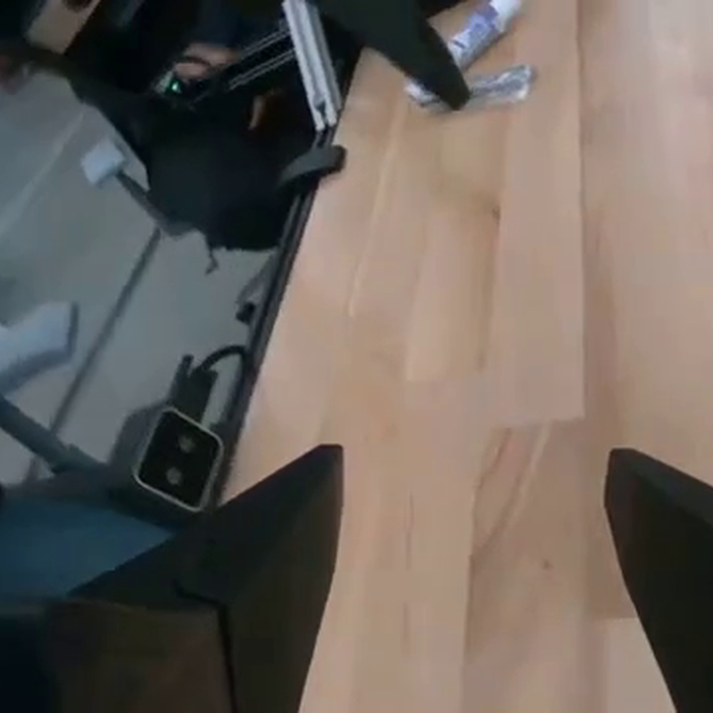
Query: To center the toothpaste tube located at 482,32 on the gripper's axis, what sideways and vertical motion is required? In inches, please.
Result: right 1.2 in and up 4.5 in
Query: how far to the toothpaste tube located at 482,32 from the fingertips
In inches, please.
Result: 17.0 in
